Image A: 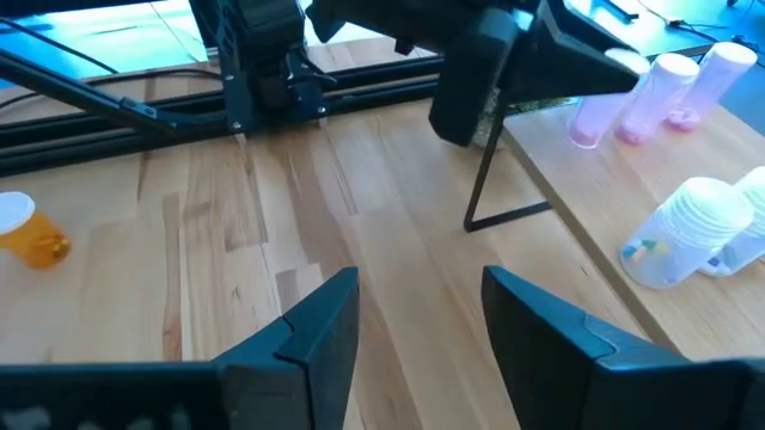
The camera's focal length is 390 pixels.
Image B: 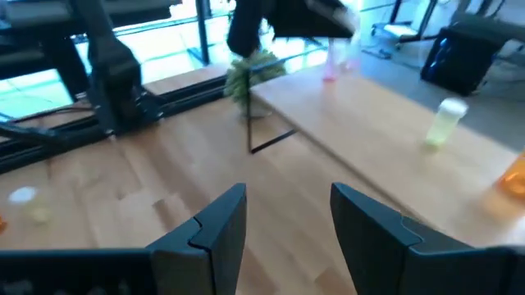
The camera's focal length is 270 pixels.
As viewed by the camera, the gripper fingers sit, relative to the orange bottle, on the left.
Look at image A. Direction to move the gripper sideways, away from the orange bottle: right.
